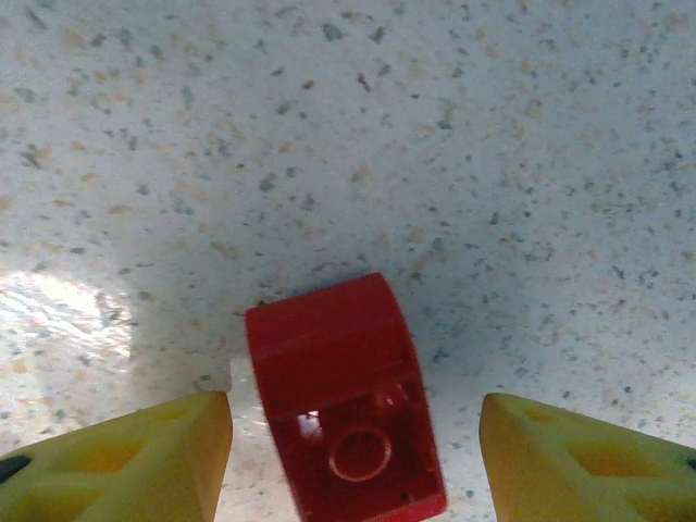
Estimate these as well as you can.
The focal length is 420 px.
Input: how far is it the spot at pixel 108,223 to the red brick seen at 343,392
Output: approx 6.0 centimeters
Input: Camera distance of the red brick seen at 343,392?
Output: Looks like 8.5 centimeters.
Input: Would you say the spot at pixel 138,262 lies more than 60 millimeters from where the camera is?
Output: yes
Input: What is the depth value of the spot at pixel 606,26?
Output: It's about 9.9 centimeters away.
